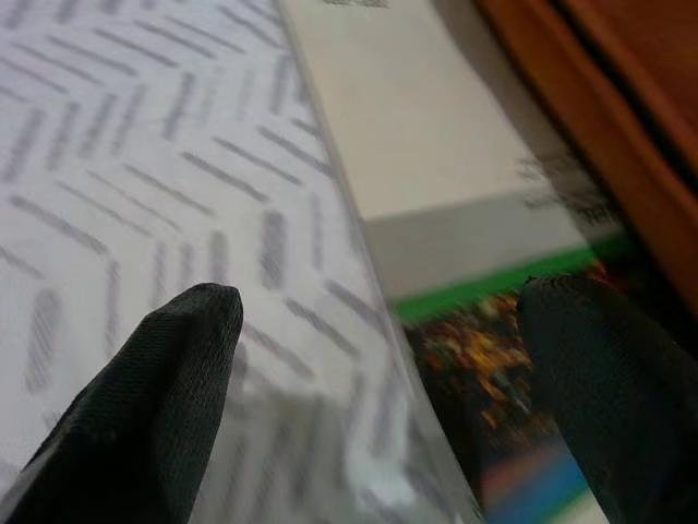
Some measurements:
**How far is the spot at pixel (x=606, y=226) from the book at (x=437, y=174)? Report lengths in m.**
0.088

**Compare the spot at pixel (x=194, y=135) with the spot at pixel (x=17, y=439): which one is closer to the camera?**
spot at pixel (x=17, y=439)

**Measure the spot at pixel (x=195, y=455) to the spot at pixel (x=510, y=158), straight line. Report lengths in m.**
0.186

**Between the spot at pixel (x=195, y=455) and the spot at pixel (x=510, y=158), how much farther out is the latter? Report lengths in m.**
0.133

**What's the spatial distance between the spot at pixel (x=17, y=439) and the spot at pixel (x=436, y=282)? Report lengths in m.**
0.145

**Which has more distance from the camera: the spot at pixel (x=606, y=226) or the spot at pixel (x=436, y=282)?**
spot at pixel (x=606, y=226)

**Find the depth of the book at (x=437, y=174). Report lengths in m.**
0.193

